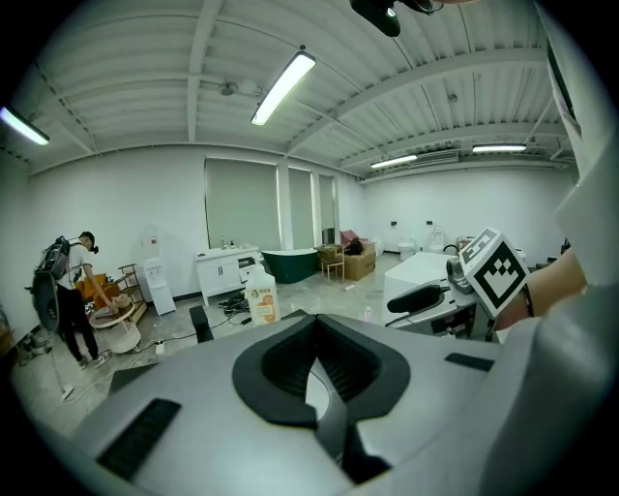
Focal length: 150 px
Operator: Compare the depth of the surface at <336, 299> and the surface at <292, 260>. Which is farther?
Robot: The surface at <292, 260>.
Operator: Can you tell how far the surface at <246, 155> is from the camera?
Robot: 2.51 meters.
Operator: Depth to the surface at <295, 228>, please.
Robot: 3.41 meters.
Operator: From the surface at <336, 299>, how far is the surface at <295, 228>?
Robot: 1.97 meters.
